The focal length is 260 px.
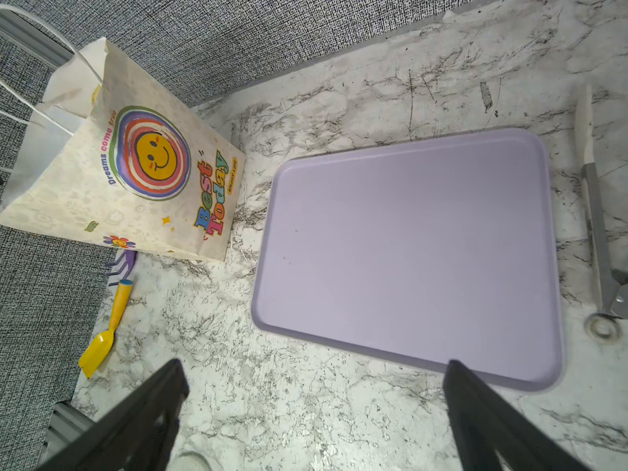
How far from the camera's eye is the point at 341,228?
1.291 ft

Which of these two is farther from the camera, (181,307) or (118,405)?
(181,307)

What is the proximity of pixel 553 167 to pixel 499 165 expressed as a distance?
0.051 m

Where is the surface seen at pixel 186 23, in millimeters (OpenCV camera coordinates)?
(-248, -387, 504)

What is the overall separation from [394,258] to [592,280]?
18.9cm

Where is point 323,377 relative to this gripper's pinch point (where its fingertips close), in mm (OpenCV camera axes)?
(13, 129, 260)

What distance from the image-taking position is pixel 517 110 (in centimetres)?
32.2

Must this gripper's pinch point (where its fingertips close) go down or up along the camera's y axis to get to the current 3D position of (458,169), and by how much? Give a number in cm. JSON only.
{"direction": "up", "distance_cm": 12.8}

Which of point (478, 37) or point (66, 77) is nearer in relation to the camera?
point (66, 77)

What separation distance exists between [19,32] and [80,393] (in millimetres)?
746

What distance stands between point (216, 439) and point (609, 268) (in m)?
0.525

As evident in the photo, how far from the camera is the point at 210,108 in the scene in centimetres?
65.2

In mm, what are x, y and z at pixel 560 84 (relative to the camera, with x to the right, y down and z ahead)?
(295, -169, 307)

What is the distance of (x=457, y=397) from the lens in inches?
3.44

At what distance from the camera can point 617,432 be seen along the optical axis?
0.744 ft

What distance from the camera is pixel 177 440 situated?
443mm

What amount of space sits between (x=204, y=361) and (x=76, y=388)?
40.5 cm

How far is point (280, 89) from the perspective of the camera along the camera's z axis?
0.544m

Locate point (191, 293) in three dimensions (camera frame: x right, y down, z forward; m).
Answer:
(-0.235, 0.104, 0.514)

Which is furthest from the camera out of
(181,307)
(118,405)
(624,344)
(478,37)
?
(181,307)

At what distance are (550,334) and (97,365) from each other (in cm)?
77.5

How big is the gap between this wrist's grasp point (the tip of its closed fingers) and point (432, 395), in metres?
0.265

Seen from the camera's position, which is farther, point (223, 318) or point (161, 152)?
point (223, 318)

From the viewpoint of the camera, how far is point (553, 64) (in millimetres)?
316

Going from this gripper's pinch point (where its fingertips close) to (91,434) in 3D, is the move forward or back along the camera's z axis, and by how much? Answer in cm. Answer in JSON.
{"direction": "back", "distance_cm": 3.0}

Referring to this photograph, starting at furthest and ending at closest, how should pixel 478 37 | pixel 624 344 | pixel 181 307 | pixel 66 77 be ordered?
pixel 181 307
pixel 478 37
pixel 66 77
pixel 624 344

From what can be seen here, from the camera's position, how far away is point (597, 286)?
252 mm
